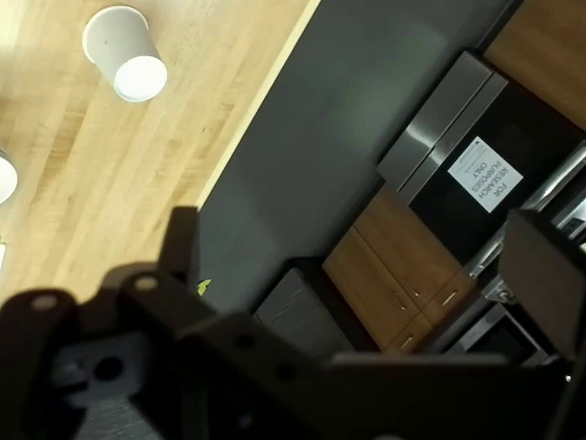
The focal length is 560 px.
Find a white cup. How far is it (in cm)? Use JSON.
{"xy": [121, 49], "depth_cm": 57.6}
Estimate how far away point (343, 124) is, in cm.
250.4
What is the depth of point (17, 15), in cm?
57.3
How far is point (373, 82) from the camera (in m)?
2.415
